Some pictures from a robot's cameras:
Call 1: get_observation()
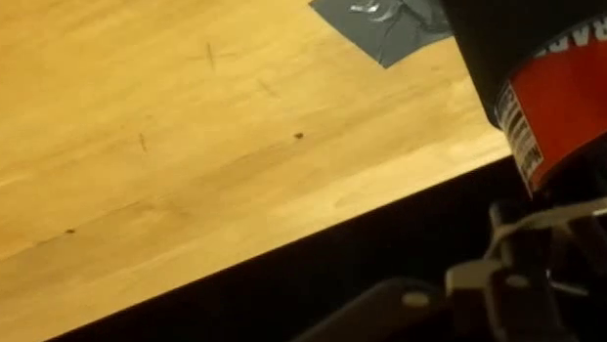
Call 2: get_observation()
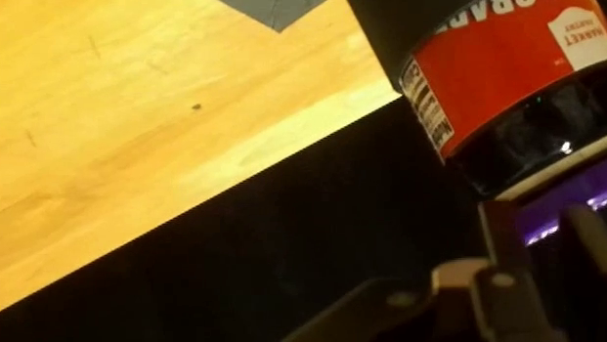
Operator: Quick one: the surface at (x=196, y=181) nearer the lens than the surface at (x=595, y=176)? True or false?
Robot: False.
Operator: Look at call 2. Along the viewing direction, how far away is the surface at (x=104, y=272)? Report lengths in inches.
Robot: Around 37.5 in.
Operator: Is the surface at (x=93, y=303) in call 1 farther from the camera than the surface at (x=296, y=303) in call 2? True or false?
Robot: False.
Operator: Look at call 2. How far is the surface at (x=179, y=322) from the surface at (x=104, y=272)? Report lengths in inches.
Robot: Around 4.8 in.
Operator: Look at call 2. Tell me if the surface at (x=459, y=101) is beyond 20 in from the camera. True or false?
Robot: False.
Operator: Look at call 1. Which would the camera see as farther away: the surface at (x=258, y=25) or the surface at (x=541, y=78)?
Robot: The surface at (x=258, y=25).
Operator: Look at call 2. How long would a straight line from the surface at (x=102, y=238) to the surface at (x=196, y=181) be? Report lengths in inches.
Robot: Around 3.2 in.
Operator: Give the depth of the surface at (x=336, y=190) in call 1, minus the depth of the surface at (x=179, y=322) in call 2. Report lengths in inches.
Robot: -17.6 in.
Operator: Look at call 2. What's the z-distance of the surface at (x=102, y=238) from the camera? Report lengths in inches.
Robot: Around 20.2 in.
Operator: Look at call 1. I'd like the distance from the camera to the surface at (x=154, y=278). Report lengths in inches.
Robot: Around 20.7 in.
